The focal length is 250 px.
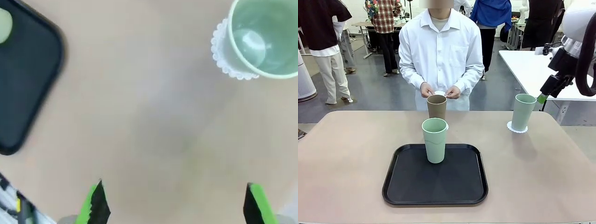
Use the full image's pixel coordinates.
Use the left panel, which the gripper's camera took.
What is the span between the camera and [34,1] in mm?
392

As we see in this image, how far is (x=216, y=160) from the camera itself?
0.367m

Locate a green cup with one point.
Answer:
[275, 30]

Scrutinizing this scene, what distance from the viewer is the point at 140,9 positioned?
1.181 feet

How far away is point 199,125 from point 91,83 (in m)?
0.178

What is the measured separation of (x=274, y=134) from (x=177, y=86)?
0.164 m

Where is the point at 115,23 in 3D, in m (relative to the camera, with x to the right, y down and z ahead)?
(-0.053, -0.135, 0.370)

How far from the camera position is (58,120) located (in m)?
0.408

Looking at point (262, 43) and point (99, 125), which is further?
point (99, 125)

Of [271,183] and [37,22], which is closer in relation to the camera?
[271,183]

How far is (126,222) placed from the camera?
41.0 centimetres

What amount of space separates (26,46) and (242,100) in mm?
366

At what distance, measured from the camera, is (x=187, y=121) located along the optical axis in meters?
0.368

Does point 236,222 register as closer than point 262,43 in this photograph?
No

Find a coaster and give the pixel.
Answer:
(225,58)

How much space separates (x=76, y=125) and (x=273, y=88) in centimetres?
31.1

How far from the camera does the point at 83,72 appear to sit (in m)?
0.389

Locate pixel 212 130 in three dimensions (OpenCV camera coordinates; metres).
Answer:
(0.093, 0.027, 0.363)

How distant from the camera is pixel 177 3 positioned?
348mm
